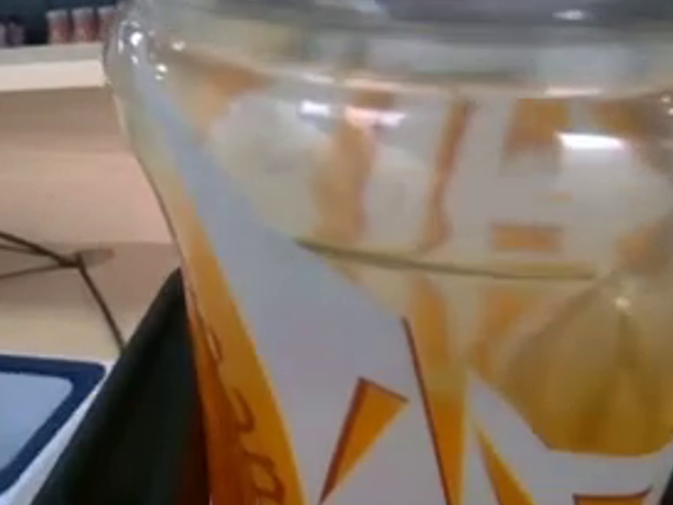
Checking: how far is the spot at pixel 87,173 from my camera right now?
Approximately 28.4 inches.

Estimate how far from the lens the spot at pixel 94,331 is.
Approximately 22.4 inches.

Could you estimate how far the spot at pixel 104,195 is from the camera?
Approximately 28.6 inches.

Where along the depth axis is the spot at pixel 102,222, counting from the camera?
Approximately 29.0 inches.

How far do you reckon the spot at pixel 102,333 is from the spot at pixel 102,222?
Approximately 7.8 inches.

